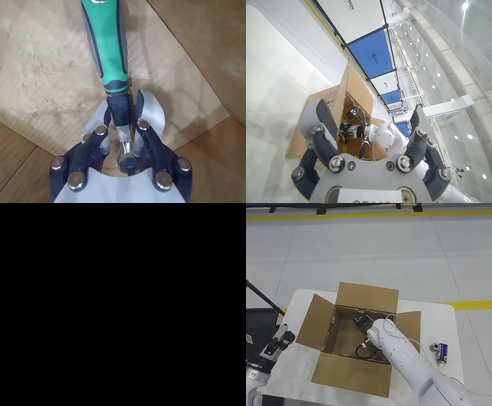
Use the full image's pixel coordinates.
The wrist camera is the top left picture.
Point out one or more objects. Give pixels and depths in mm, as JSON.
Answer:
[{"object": "box floor", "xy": [34, 51], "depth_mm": 104}]

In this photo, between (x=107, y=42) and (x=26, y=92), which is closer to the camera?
(x=107, y=42)

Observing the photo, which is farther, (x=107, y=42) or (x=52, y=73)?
(x=52, y=73)

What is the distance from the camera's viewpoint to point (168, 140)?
0.15 meters

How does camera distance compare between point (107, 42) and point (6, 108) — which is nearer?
point (107, 42)

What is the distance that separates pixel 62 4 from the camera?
8.6 centimetres

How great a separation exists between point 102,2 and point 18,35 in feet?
0.28

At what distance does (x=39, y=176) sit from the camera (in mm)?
152

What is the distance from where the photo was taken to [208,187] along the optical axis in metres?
0.11

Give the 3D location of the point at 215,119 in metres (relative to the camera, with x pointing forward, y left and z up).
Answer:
(0.136, -0.110, -0.022)

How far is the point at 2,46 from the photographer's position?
101 mm

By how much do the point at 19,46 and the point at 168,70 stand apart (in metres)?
0.14

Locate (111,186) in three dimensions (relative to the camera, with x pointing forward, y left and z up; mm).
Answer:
(59, 6, -42)

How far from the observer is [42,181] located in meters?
0.15

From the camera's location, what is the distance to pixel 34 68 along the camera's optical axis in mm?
112

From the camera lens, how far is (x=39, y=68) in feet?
0.37

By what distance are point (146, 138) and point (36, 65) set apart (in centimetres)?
12.0

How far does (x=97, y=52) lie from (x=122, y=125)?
6.9 cm
